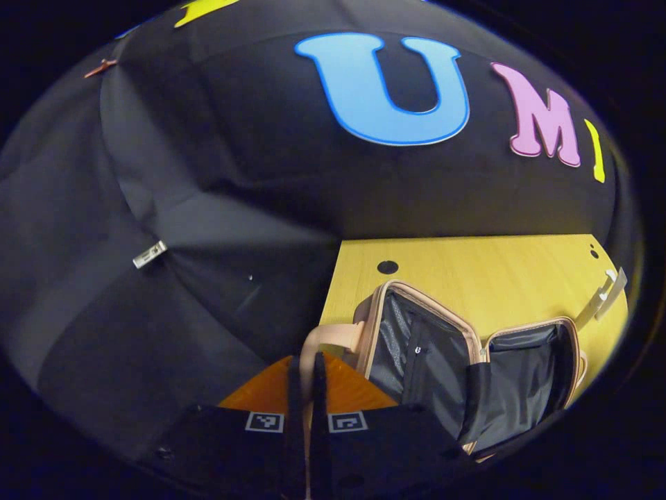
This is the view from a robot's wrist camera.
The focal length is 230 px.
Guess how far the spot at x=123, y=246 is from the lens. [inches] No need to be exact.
Approximately 13 inches.
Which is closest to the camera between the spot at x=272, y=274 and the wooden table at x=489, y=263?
Pretty sure it's the wooden table at x=489, y=263.
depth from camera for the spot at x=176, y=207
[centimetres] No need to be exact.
It's roughly 43 centimetres from the lens.
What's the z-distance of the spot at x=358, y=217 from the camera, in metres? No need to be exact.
It's roughly 0.59 metres from the lens.
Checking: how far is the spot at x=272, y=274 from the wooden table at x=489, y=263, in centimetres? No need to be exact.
Looks like 64 centimetres.
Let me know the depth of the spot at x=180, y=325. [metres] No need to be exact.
The depth is 0.42 metres.
